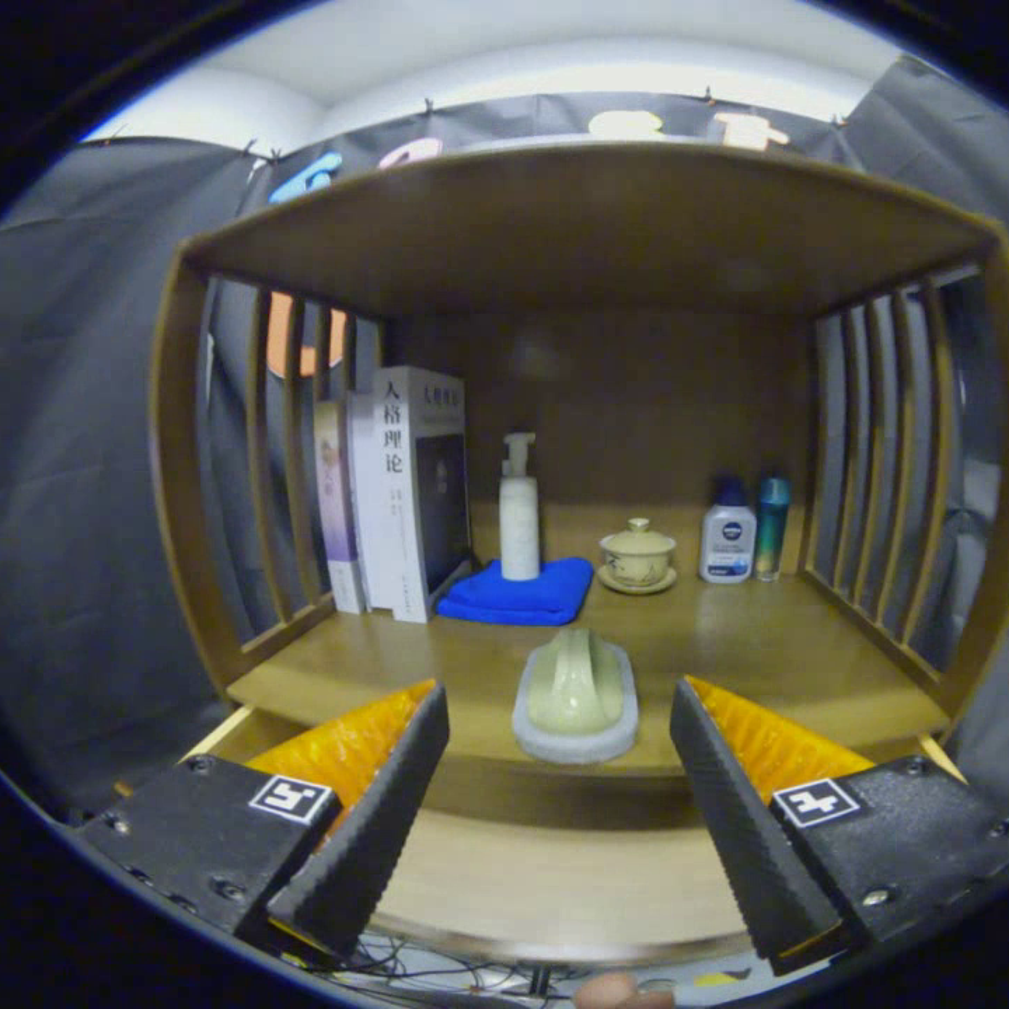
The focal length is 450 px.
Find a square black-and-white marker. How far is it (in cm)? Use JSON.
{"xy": [287, 796], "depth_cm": 5.8}
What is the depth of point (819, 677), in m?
0.286
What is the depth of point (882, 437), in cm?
33.7
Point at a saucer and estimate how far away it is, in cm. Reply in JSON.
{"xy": [636, 590], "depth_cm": 46.9}
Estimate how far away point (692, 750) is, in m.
0.114
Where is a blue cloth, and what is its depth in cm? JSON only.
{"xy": [493, 600], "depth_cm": 42.0}
